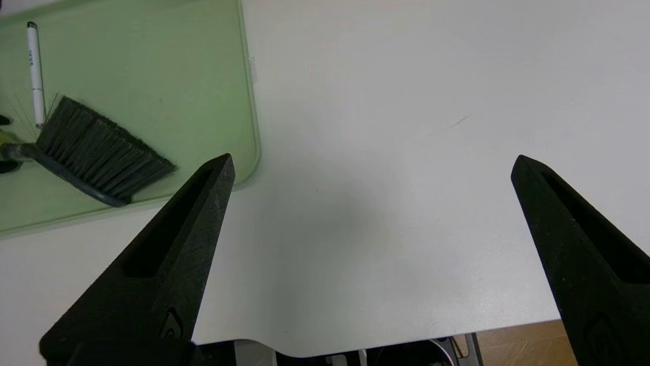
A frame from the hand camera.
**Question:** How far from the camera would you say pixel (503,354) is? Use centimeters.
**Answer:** I'd say 95.6cm.

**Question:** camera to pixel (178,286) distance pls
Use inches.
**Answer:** It's roughly 3.4in from the lens.

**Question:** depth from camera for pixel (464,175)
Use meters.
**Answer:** Looks like 0.334m.

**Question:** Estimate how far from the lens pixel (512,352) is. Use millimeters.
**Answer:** Somewhere near 953mm.

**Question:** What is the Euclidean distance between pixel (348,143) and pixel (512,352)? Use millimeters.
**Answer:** Close to 909mm.

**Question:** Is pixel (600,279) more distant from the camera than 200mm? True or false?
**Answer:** false

